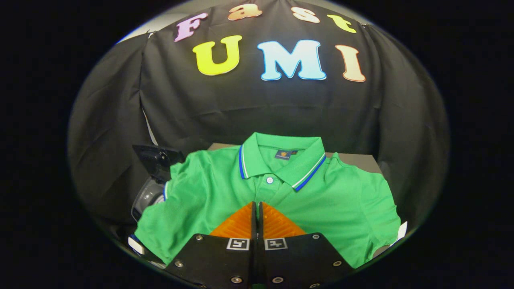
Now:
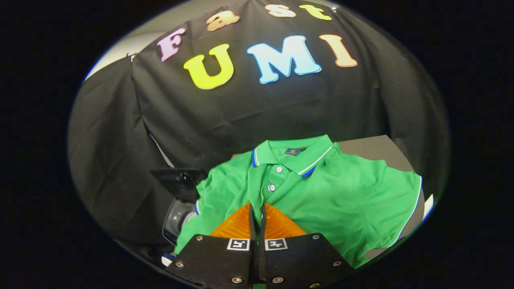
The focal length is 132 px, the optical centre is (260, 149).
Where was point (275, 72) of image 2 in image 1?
[279, 71]
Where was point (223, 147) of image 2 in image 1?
[210, 135]
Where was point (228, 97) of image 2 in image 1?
[226, 87]
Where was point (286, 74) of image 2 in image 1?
[290, 75]
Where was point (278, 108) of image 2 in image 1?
[272, 107]
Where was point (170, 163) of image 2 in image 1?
[154, 141]
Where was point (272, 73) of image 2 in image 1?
[275, 71]
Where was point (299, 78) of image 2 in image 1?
[301, 82]
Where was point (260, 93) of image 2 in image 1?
[258, 89]
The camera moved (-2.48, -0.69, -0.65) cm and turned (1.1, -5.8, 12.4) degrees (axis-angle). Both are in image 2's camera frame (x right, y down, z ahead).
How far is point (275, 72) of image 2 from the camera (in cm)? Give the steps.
Same point in image 1: (279, 71)
Lens distortion: too large to triangulate
Depth ≈ 59.9 cm
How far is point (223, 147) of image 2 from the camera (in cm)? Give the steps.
Same point in image 1: (210, 135)
Lens distortion: small
Corrected for the turn = (210, 135) rotated by (-1.1, 5.8, -12.4) degrees = (223, 147)
Shift in x = 223 − 223 = 0 px, too small to triangulate
Depth ≈ 89.2 cm
